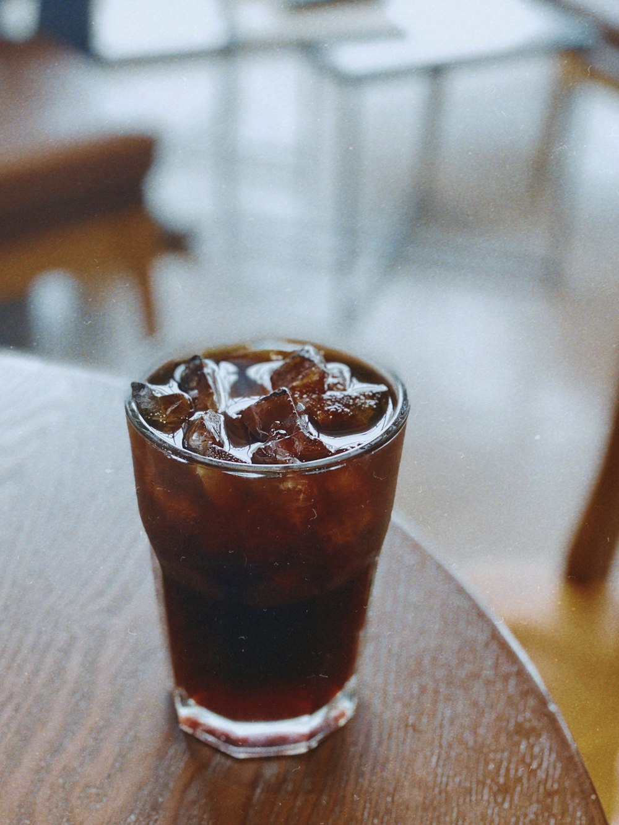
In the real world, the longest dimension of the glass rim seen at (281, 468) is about 82 mm.
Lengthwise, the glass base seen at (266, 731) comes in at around 57 mm.
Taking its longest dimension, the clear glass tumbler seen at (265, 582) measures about 134 mm.
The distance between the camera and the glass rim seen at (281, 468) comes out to 421 mm.
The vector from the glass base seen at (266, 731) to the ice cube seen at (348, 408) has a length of 118 mm.
